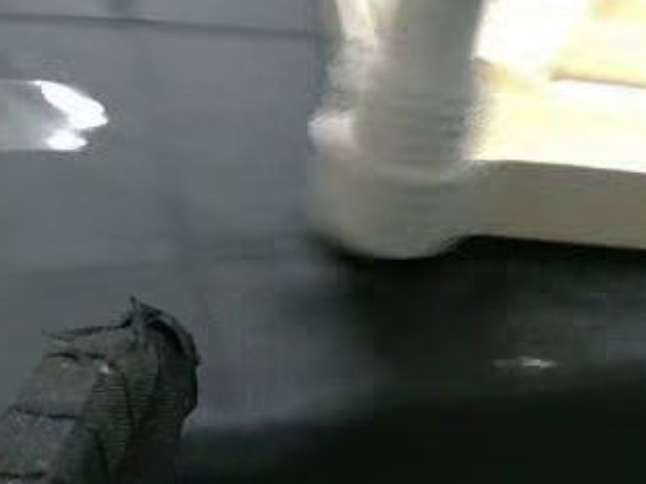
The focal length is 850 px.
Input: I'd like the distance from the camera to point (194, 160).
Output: 34.5 cm
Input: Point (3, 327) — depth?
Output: 25.3 cm
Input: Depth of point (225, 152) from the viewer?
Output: 35.4 cm
